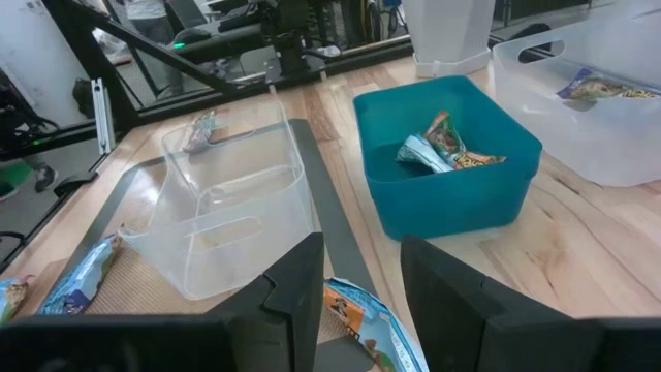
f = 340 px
How far forward is the rectangular plastic container @ <232, 216>, measured from the fingertips along where the gripper points?
Options: 0.058 m | 0.030 m | 0.213 m | 0.111 m
-> 0.111 m
Give the along-axis distance from the fingertip plane to the teal bin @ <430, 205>.
Options: 0.135 m | 0.045 m | 0.078 m
-> 0.135 m
How much left-right adjustment before the fingers are lined up with the rectangular plastic container @ <232, 216>?
Options: right by 0.078 m | left by 0.078 m
-> left by 0.078 m
State the lateral offset of the teal bin with respect to the gripper tips.
Options: right by 0.062 m | left by 0.062 m
-> right by 0.062 m
